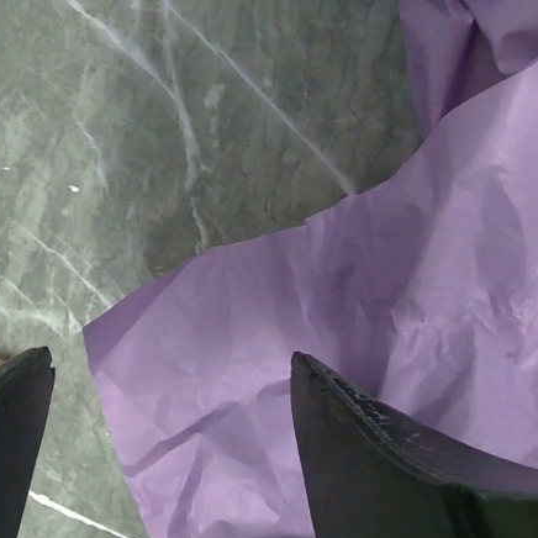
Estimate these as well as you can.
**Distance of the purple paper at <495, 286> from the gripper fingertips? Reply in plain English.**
Looks like 8.2 cm.

